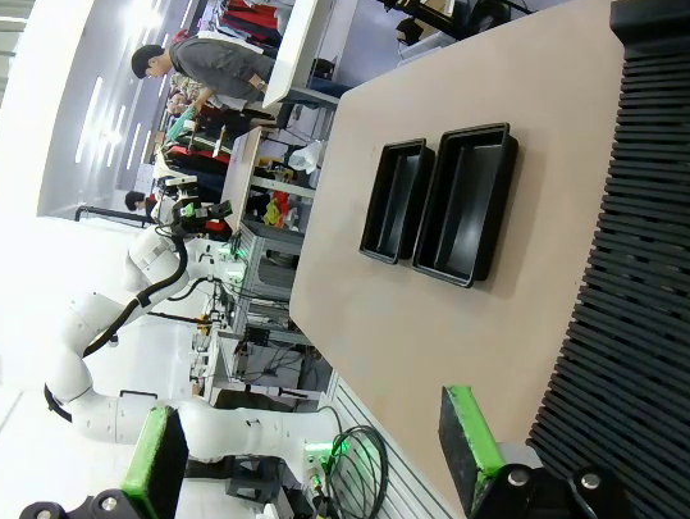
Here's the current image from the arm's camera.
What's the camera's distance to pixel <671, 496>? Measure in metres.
0.23 metres
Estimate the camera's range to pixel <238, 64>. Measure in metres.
2.38 metres
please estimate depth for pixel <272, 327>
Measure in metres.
2.83 metres
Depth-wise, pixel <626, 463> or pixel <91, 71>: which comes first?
pixel <626, 463>
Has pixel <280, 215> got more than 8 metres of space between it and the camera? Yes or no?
no
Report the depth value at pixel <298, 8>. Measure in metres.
2.08 metres
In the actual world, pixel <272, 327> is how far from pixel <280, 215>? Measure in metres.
1.82 metres
